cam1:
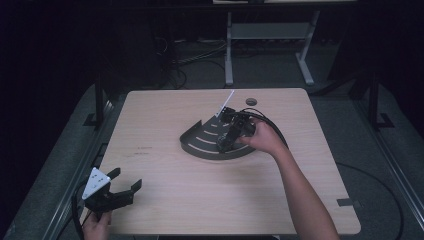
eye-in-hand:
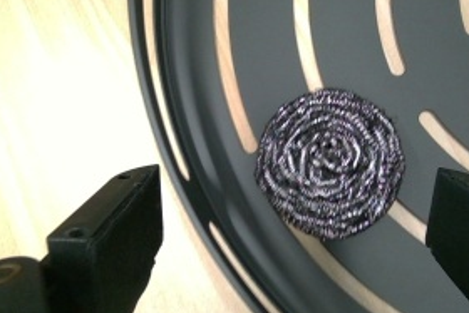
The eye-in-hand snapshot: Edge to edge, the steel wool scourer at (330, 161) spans 6 centimeters.
